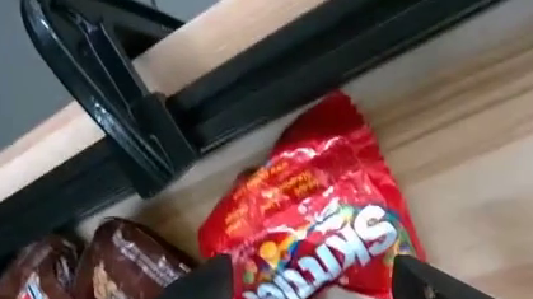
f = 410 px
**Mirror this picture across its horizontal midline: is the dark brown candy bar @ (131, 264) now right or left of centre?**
Left

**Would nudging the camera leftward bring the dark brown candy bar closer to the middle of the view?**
Yes

